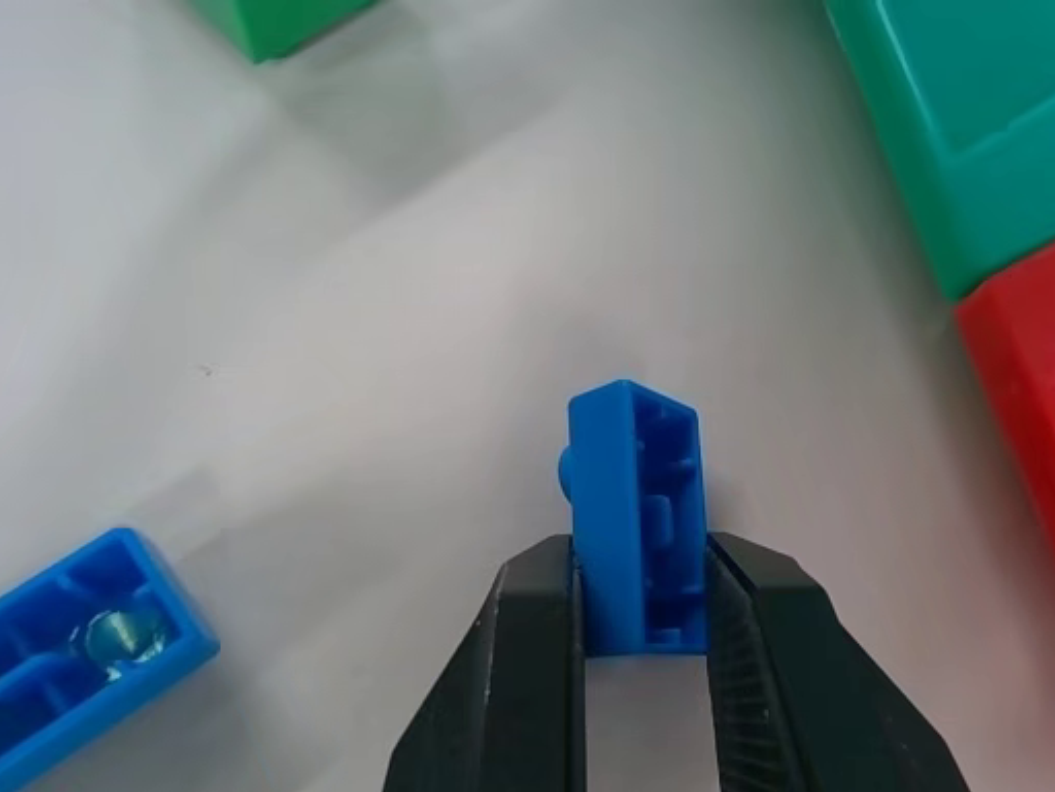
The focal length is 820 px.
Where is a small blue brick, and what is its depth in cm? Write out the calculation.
Pixel: (639, 516)
Edges: (625, 380), (643, 651)
Span in the image = sqrt((643 - 625)**2 + (651 - 380)**2) = 272 px
Actual span ~ 3.1 cm
Distance from the camera = focal length * actual span / span in the image = 820 * 3.1 / 272 = 9.3 cm
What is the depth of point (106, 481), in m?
0.113
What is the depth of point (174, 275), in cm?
12.3
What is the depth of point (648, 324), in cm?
12.4
